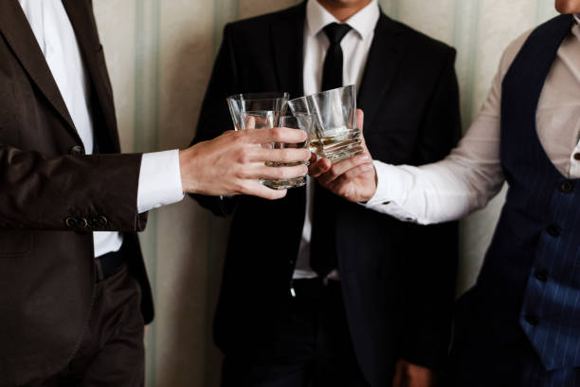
Q: farther from camera: pixel (x=518, y=169) or the suit sleeve @ (x=432, y=240)? Answer in a sentence.
A: Measured from the camera, the farther of pixel (x=518, y=169) and the suit sleeve @ (x=432, y=240) is the suit sleeve @ (x=432, y=240).
Q: farther from camera: the white shirt cuff @ (x=159, y=180) or the black necktie @ (x=323, y=195)? Answer in a sentence.
A: Measured from the camera, the farther of the white shirt cuff @ (x=159, y=180) and the black necktie @ (x=323, y=195) is the black necktie.
Q: Measure the suit sleeve @ (x=432, y=240) to the white shirt cuff @ (x=159, y=180), straight line. I need it in centimeters. Answer in a sentence.
A: A string stretched from the suit sleeve @ (x=432, y=240) to the white shirt cuff @ (x=159, y=180) would measure 57 cm.
Q: Find the distance between pixel (x=304, y=266) and the camera. I need it in centimeters. Tell me briefly.
A: Pixel (x=304, y=266) has a depth from the camera of 145 cm.
Q: Under 70 cm from the camera, pixel (x=439, y=197)? Reply YES or NO.
A: NO.
Q: What's the distance from my viewpoint to pixel (x=457, y=38)? I need it in centimeters. Tell me briefly.
A: Pixel (x=457, y=38) is at a depth of 152 cm.
